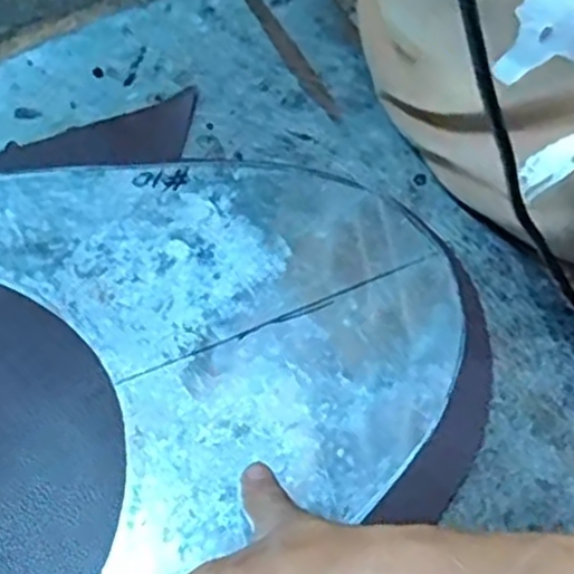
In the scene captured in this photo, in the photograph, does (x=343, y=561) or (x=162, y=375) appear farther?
(x=162, y=375)

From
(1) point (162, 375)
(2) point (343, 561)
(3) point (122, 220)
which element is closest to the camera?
(2) point (343, 561)

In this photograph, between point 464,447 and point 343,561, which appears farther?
point 464,447

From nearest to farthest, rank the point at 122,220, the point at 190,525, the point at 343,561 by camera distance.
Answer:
the point at 343,561
the point at 190,525
the point at 122,220

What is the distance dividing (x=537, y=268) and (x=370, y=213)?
0.098 m

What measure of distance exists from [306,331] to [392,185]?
0.111m

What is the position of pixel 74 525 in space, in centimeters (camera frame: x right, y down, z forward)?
(-10.4, 11.7, 35.6)

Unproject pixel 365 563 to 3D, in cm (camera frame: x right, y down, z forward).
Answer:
(2.7, 9.4, 25.5)

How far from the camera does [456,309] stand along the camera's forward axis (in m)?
0.434

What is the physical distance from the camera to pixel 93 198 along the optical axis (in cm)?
44.5

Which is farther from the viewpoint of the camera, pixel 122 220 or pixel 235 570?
pixel 122 220

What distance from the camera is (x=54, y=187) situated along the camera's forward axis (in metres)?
0.446

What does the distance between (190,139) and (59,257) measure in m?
0.112

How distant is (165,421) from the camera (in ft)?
1.272

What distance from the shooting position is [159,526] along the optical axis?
0.359 metres

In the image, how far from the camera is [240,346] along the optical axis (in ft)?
1.351

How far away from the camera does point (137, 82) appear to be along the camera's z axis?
49.2 centimetres

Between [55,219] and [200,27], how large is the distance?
168mm

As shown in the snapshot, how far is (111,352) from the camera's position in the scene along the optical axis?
1.322 feet

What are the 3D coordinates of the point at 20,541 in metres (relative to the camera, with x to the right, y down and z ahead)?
(-0.130, 0.124, 0.351)

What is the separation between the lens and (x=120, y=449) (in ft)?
1.242

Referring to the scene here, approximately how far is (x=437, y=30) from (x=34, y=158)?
0.820ft

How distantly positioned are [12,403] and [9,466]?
3.4cm
